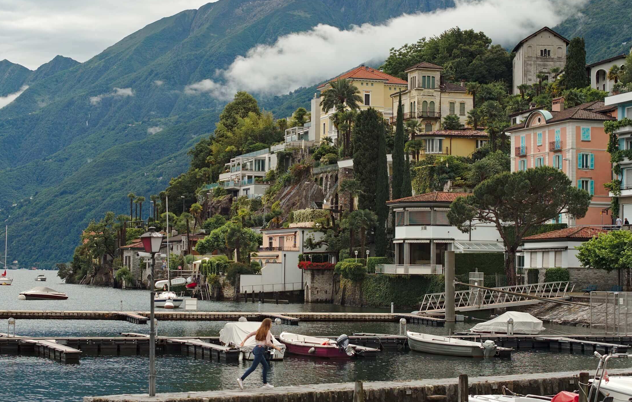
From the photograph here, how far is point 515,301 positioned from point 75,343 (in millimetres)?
35862

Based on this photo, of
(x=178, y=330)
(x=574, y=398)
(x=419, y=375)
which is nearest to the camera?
(x=574, y=398)

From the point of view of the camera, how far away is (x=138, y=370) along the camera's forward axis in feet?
143

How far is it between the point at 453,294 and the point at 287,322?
38.5 ft

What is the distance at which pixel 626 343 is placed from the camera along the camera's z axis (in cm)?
5289

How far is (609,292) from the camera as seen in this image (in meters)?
63.3

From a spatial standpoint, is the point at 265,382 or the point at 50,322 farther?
the point at 50,322

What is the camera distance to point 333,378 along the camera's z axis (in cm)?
4057

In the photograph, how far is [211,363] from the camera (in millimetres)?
46459

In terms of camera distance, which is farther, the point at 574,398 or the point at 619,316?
the point at 619,316

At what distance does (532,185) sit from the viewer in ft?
248

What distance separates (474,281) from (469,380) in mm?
50340

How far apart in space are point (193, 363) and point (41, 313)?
3126 cm

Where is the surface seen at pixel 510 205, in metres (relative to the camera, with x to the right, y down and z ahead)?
(15.00, 0.35, 76.41)

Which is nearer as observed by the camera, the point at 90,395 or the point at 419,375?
the point at 90,395

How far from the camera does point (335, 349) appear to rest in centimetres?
4811

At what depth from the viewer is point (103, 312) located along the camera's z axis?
249ft

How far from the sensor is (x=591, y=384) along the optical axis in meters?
27.0

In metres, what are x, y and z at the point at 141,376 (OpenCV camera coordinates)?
(-7.22, 7.25, 40.84)

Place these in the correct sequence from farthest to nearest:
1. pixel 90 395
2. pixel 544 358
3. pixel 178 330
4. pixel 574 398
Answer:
pixel 178 330
pixel 544 358
pixel 90 395
pixel 574 398

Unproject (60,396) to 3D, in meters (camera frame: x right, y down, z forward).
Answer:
(-9.05, 6.93, 35.07)

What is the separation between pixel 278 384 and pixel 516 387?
40.0 ft

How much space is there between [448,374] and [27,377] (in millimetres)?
17478
